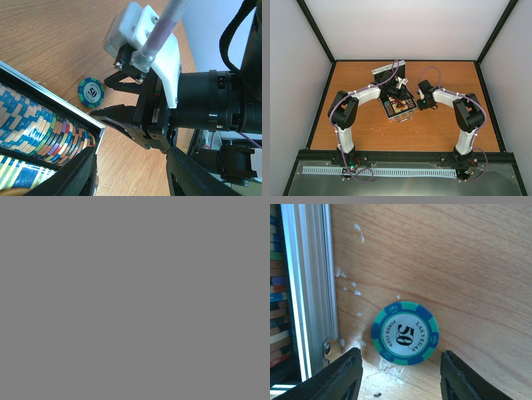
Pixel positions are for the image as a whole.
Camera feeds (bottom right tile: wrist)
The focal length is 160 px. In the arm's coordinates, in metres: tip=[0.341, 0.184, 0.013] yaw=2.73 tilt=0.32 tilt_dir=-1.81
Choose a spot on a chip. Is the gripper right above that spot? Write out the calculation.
Chip: at (405, 332)
Going straight down, the gripper lands at: (403, 354)
Gap right in the picture: about 0.002 m
Gap up in the picture: about 0.014 m
Picture right, in the arm's axes = (cos(yaw), sin(yaw)) = (cos(2.73), sin(2.73)) = (-0.916, 0.400)
Picture up, in the arm's axes = (-sin(yaw), cos(yaw)) = (-0.400, -0.916)
Move = gap right * picture right + gap up * picture up = 0.002 * (-0.916, 0.400) + 0.014 * (-0.400, -0.916) = (-0.007, -0.012) m
New position = tip + move = (0.341, 0.184) + (-0.007, -0.012) = (0.334, 0.172) m
Distance to move = sqrt((-0.007)^2 + (-0.012)^2) = 0.014 m
Lined up (within 0.02 m)? 0.014 < 0.02, so yes
